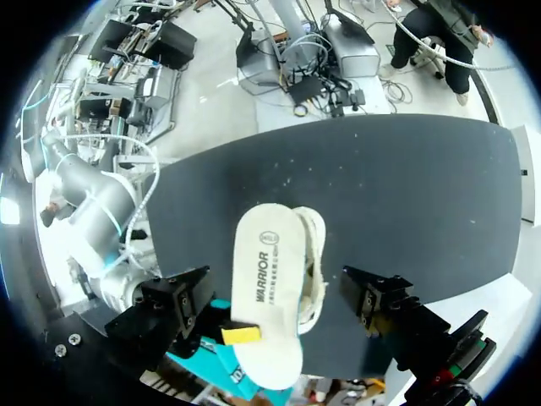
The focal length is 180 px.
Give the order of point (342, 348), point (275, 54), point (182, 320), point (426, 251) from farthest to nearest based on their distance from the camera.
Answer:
1. point (275, 54)
2. point (342, 348)
3. point (426, 251)
4. point (182, 320)

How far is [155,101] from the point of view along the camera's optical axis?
4.017ft

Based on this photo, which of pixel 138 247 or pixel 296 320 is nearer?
pixel 296 320

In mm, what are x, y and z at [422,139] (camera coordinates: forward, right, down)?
(218, 258, -122)

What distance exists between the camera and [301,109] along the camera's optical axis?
90.6 cm

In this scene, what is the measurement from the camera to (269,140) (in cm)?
32.8

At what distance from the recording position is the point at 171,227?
19.03 inches

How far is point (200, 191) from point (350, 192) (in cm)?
33.6

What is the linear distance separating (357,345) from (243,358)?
12.26 inches

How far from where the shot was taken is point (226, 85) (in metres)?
1.15

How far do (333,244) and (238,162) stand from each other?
247 millimetres

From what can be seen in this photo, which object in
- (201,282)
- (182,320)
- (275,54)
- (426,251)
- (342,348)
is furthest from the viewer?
(275,54)

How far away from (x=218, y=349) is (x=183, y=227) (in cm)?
33.5

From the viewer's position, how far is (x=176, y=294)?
6.0 centimetres

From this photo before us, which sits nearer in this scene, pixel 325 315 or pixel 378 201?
pixel 378 201

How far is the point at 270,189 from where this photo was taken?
1.112ft

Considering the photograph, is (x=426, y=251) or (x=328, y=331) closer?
(x=426, y=251)

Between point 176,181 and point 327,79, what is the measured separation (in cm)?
94.1

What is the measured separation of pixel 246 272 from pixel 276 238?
0.147 ft

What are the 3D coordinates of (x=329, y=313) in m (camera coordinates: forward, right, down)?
(0.324, 0.114, 0.225)

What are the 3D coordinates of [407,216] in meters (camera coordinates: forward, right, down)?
(0.249, 0.226, 0.014)

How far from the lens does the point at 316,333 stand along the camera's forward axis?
341 millimetres

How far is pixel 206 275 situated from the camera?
0.298 ft
